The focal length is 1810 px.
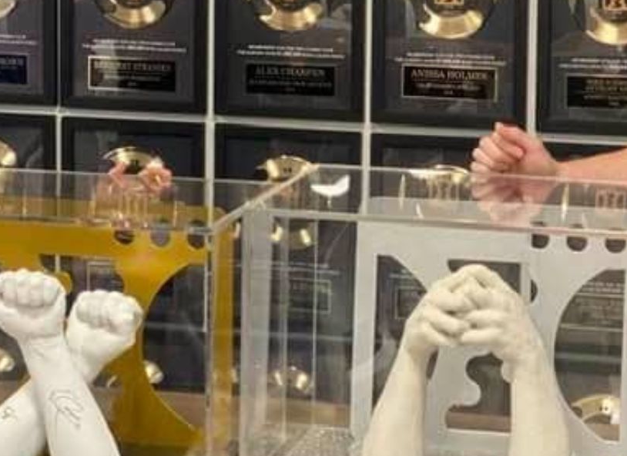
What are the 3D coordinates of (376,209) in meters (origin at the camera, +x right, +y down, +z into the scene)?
(0.06, -0.02, 1.86)

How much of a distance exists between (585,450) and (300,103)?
1158mm

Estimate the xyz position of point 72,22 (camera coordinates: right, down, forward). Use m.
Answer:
(-0.39, -0.34, 2.95)

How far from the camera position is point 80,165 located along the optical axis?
9.78 ft

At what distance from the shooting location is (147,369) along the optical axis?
190 centimetres

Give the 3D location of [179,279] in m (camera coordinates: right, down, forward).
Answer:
(-0.14, 0.05, 1.84)

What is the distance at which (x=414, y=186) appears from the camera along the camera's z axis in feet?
6.50

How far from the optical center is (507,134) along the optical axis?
2216mm

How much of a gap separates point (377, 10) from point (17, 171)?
882 millimetres

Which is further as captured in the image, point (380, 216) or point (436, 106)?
point (436, 106)

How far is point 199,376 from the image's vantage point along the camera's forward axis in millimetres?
1856

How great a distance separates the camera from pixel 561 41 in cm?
275

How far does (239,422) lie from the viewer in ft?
6.13

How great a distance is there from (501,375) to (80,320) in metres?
0.43

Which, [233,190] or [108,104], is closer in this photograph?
[233,190]

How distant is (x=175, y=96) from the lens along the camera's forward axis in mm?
2917

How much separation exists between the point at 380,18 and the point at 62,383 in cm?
112

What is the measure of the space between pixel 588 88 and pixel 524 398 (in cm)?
105

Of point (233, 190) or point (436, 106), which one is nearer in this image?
point (233, 190)

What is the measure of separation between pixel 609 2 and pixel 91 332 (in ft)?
3.89

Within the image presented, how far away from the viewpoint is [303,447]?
1914mm
